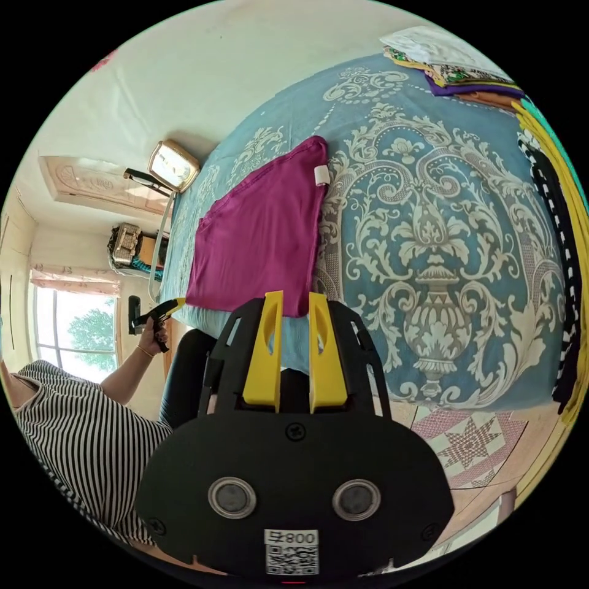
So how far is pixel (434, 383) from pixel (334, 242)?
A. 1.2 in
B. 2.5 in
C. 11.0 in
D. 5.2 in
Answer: C
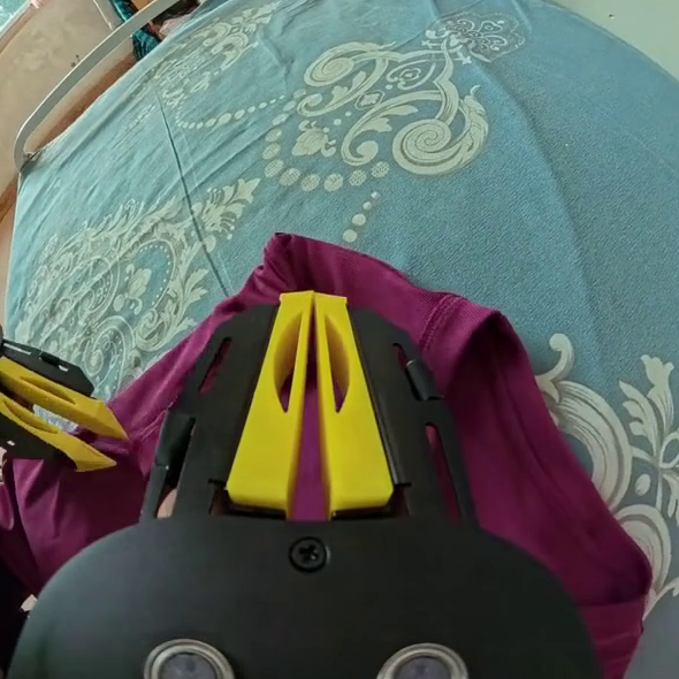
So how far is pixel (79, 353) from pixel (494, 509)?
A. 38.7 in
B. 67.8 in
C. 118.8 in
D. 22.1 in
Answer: D
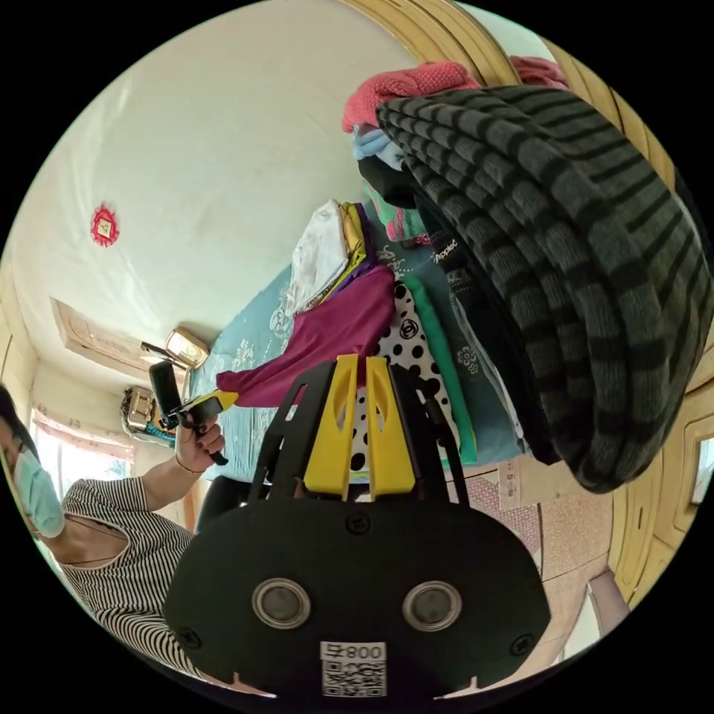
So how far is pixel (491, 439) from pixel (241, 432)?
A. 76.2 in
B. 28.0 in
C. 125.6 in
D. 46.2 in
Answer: D
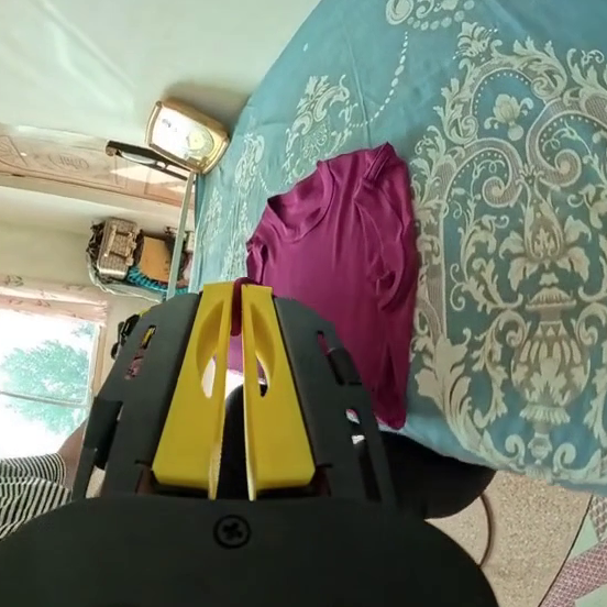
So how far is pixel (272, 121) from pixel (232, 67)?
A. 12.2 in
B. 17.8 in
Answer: B
